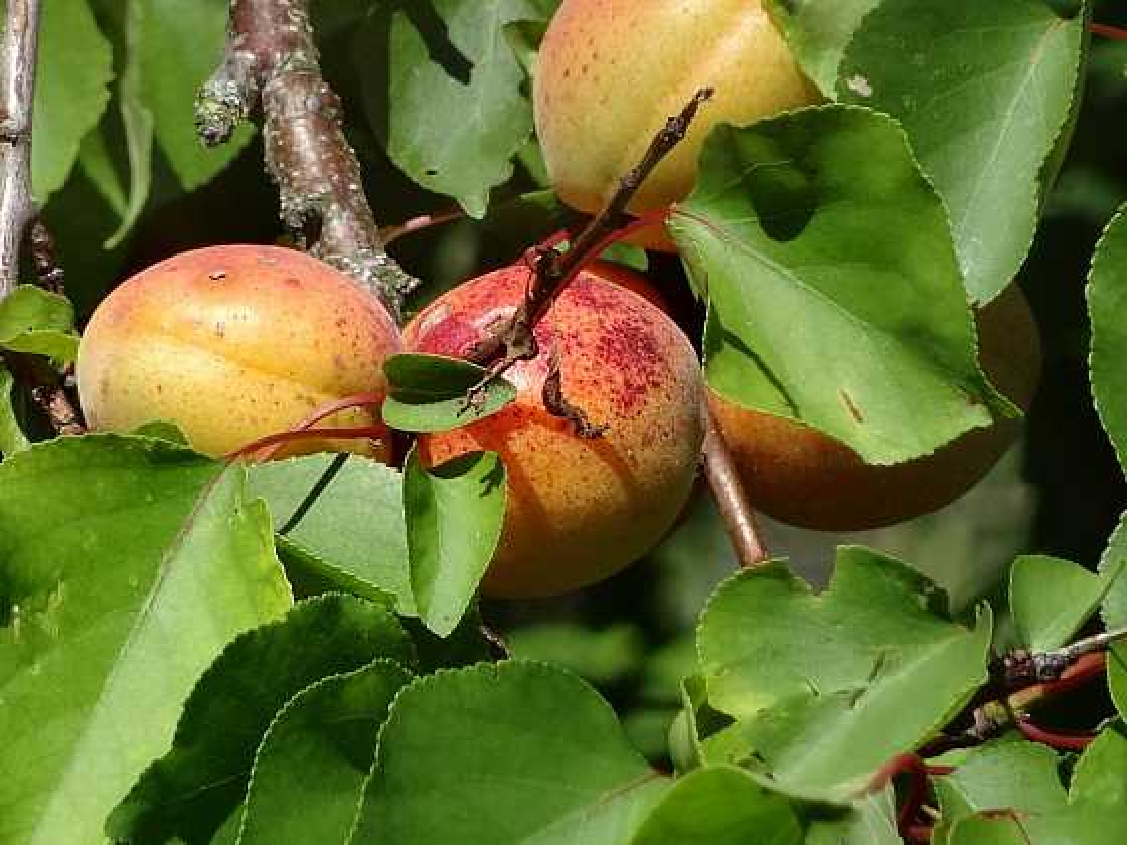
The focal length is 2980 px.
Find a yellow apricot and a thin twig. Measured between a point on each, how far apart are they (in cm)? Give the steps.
Yellow apricot: at (236, 347), depth ≈ 42.0 cm
Thin twig: at (578, 252), depth ≈ 39.0 cm
Gap in the image plane ≈ 4.9 cm
Depth gap = 42.0 - 39.0 = 3.0 cm
Total distance = √(gap in the image plane² + depth gap²) = √(4.9² + 3.0²) = 5.7 cm
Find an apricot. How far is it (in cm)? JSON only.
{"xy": [882, 491], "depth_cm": 47.6}
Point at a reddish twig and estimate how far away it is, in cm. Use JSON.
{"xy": [731, 495], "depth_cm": 45.6}
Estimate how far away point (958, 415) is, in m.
0.398
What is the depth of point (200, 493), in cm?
40.1
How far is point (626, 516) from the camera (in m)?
0.427
